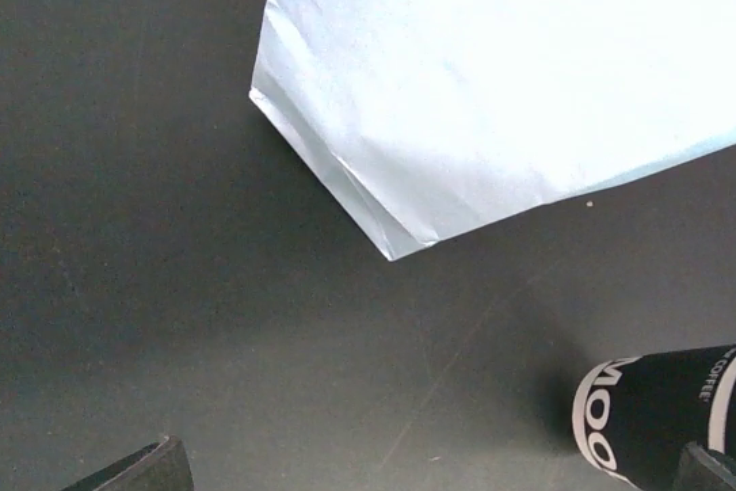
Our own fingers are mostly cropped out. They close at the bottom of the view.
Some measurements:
Quick one: lateral offset from the jaws to the black paper cup at pixel (641,408)? A rough figure will do.
Answer: Right 9 centimetres.
From where the fingers are now, what move reaches the bag at pixel (454,96)? Give all three directions. A rough figure will do.
Answer: Right 1 centimetre, then up 5 centimetres, then forward 10 centimetres.
What depth does the camera see the black paper cup at pixel (641,408) at? A rough figure will do.
Answer: 23 centimetres.
